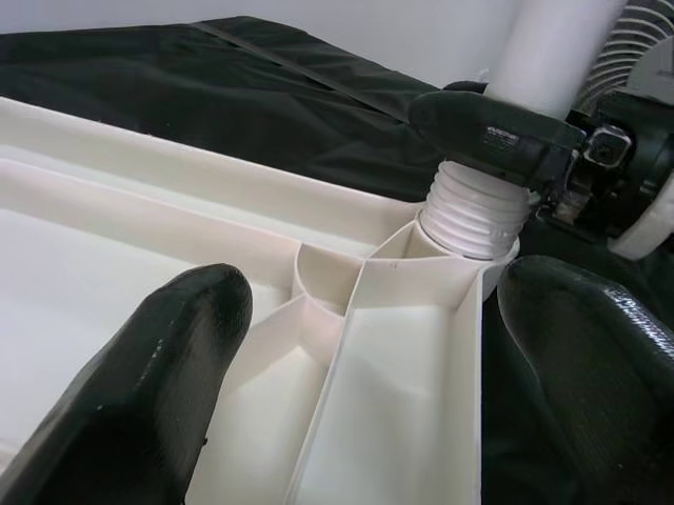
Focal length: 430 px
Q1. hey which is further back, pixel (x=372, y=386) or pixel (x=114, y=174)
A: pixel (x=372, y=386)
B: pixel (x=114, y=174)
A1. B

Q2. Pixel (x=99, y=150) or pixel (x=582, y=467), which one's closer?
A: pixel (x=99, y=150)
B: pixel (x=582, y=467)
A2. B

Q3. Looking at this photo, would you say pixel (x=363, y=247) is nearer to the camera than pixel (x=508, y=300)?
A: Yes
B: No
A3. B

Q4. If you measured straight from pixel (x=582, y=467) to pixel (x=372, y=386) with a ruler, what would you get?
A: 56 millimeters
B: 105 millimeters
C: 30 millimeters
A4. B

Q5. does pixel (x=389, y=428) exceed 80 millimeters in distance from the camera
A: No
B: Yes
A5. B

